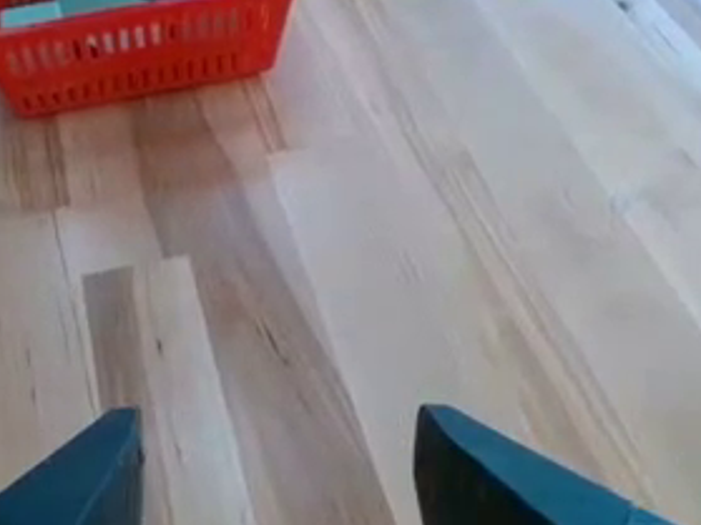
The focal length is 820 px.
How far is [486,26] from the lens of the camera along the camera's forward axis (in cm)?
43.9

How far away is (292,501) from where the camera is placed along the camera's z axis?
269mm

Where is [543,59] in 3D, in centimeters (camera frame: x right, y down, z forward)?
(9.1, -9.9, 42.5)

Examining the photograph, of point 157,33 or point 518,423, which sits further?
point 157,33

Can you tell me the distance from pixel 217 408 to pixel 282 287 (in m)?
0.06

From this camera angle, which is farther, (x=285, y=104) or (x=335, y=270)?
(x=285, y=104)

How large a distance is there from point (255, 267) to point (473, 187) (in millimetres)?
103

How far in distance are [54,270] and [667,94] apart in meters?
0.29

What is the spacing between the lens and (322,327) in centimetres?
31.4

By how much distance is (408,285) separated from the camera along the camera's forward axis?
12.97 inches

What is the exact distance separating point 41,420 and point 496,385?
0.539 ft

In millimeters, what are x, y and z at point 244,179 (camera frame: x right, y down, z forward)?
(-48, -36, 359)

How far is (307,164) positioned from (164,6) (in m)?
0.09

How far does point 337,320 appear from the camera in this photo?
316mm

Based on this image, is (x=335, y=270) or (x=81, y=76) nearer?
(x=335, y=270)

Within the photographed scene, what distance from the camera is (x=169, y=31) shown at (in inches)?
14.08

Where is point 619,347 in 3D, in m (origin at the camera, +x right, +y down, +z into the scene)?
(0.097, 0.032, 0.320)

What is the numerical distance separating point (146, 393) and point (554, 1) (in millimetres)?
305

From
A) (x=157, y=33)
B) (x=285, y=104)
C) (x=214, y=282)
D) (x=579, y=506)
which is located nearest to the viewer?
(x=579, y=506)

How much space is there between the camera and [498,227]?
0.35m

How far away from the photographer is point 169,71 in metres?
0.38

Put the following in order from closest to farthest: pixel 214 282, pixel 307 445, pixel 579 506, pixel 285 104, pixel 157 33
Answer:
pixel 579 506 < pixel 307 445 < pixel 214 282 < pixel 157 33 < pixel 285 104

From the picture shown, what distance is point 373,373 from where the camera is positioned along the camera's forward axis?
0.30 meters
